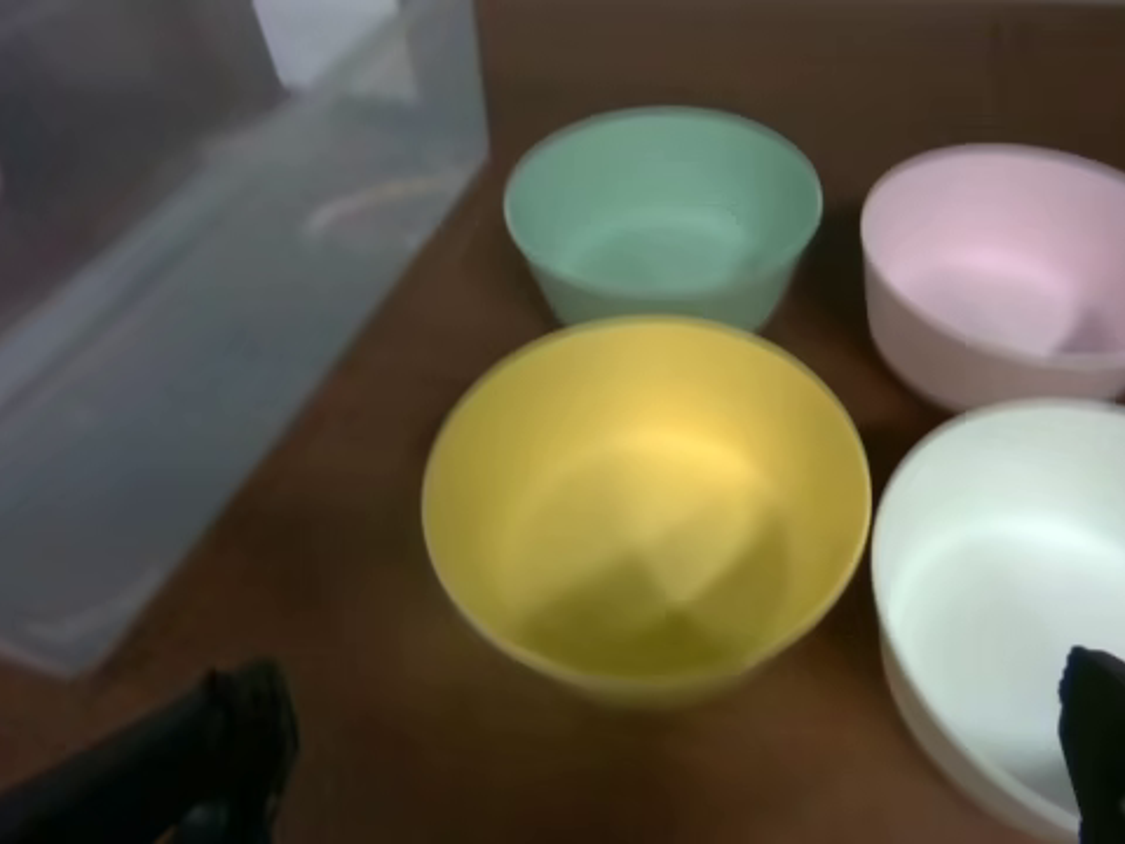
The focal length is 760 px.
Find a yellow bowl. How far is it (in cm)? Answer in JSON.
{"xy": [648, 491], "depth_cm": 26.1}
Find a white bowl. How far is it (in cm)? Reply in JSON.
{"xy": [1083, 528], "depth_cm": 23.9}
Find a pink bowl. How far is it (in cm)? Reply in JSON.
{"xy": [1044, 282], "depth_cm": 31.8}
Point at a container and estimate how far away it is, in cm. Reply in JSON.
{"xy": [146, 301], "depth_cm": 21.0}
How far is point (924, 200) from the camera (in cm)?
30.6
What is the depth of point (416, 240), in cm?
34.4
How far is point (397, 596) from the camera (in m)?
0.239
